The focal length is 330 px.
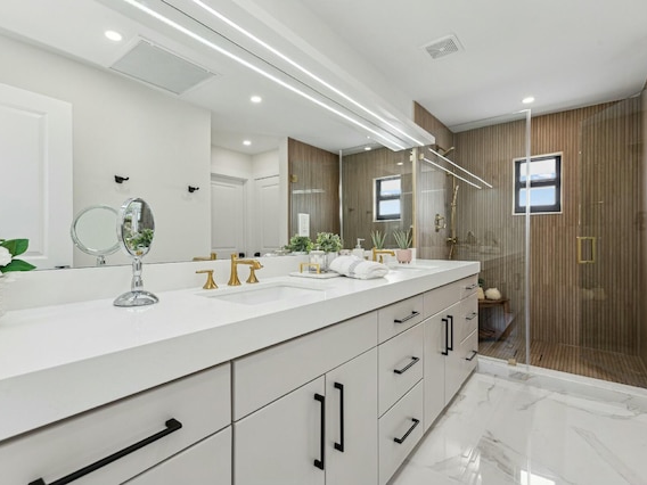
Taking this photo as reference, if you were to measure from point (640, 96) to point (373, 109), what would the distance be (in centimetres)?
201

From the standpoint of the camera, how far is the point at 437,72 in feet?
8.34

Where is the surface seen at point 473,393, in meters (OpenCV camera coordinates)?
(1.08, 1.09, 2.39)

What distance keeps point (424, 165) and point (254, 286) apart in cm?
226

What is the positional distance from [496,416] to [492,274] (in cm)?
140

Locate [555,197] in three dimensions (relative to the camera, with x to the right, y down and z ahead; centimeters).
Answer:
(238, -46, 341)

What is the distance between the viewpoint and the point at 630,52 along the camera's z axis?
2.30m

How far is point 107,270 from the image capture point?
1.09 m

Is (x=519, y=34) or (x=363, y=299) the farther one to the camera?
(x=519, y=34)

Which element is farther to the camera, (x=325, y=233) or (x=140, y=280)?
(x=325, y=233)

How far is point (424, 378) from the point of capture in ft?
5.60

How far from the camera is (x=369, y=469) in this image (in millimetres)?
1240

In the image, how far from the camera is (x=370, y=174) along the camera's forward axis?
2536 millimetres

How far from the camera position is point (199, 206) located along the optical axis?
136 centimetres

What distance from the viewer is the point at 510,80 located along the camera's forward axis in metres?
2.67

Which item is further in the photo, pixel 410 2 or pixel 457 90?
pixel 457 90

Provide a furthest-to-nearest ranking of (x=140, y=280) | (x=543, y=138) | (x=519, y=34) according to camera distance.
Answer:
(x=543, y=138)
(x=519, y=34)
(x=140, y=280)

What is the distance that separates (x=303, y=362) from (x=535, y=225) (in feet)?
11.3

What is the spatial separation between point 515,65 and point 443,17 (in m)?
0.88

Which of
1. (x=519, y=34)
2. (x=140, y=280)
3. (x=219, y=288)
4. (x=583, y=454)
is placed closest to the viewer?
(x=140, y=280)

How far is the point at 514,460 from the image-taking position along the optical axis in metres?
1.65

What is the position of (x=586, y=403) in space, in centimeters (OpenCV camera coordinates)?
(179, 110, 226)

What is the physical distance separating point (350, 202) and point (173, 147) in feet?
4.43
